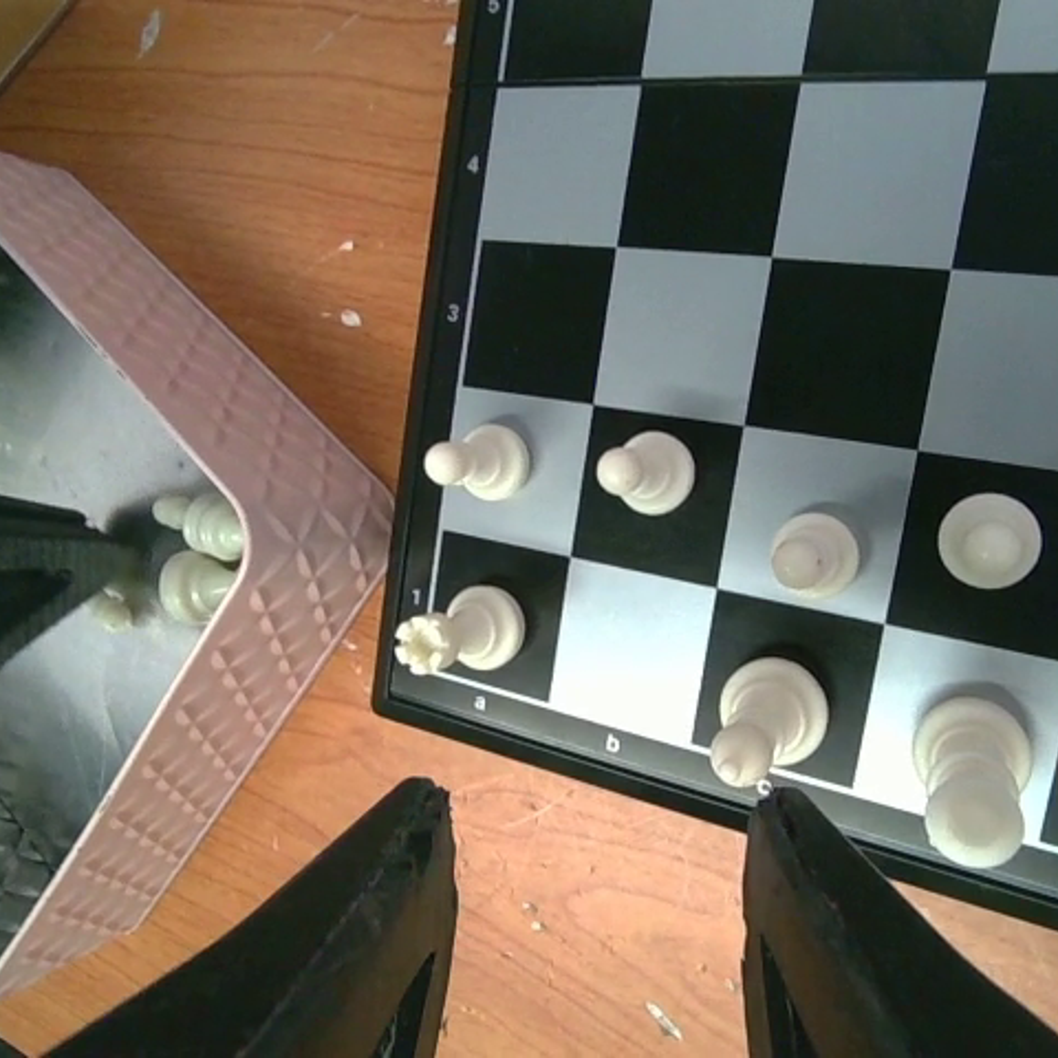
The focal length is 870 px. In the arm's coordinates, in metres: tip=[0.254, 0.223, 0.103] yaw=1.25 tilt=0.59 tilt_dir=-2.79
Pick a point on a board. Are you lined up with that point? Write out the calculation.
Board: at (909, 254)
Where the gripper would land: (727, 716)
Error right in the image: about 0.026 m
Error up in the image: about 0.077 m
Image right, in the arm's axes = (cos(yaw), sin(yaw)) = (cos(1.25), sin(1.25)) = (0.315, 0.949)
Image up, in the arm's axes = (-sin(yaw), cos(yaw)) = (-0.949, 0.315)
Move = error right * image right + error up * image up = 0.026 * (0.315, 0.949) + 0.077 * (-0.949, 0.315) = (-0.065, 0.049) m
New position = tip + move = (0.254, 0.223) + (-0.065, 0.049) = (0.189, 0.272) m
Distance to move = sqrt((-0.065)^2 + 0.049^2) = 0.081 m
Lined up (within 0.02 m)? 0.081 >= 0.02, so no
